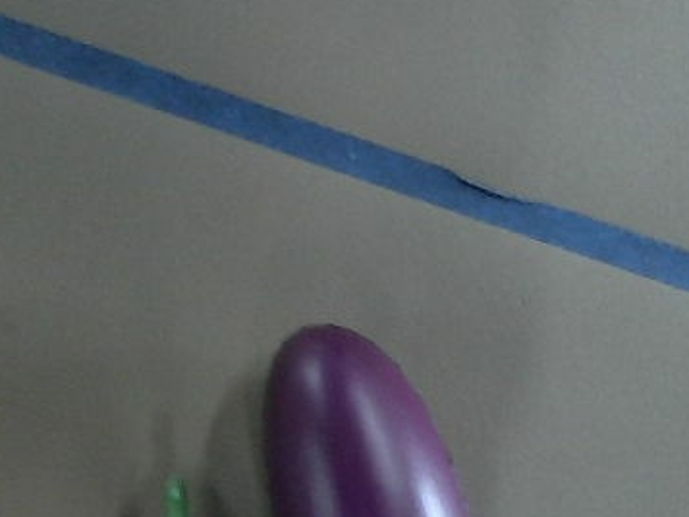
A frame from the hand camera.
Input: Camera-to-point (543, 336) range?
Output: 8.5 inches
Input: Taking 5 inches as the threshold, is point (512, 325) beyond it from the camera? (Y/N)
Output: Y
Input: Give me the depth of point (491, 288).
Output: 8.6 inches
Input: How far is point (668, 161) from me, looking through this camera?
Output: 8.7 inches
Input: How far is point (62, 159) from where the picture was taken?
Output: 8.5 inches
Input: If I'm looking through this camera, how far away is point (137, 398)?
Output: 8.5 inches
